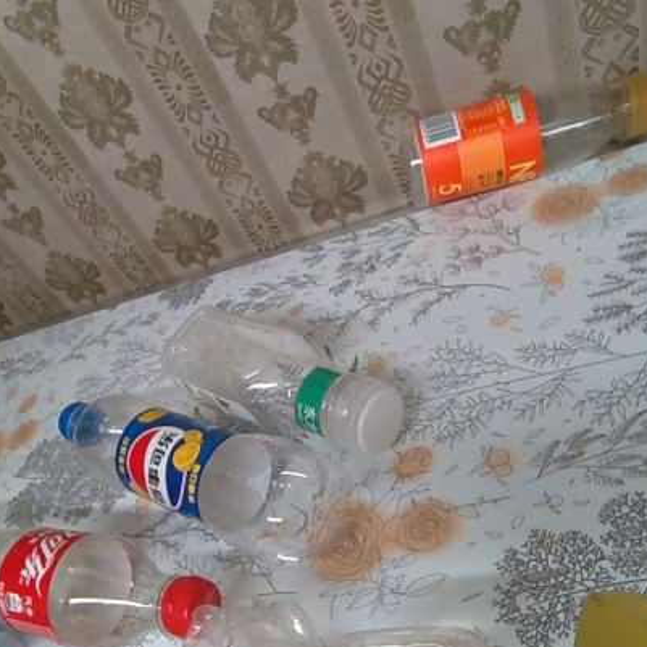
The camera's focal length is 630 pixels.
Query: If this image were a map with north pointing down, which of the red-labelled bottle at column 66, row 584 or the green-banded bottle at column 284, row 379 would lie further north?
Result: The red-labelled bottle.
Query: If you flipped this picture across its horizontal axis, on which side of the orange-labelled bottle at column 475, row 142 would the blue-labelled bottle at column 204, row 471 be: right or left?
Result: Left.
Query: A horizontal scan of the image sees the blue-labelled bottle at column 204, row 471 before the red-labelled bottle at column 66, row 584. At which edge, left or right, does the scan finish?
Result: Left.
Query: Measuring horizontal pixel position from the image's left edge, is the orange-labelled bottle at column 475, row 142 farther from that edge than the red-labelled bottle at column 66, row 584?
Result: Yes.
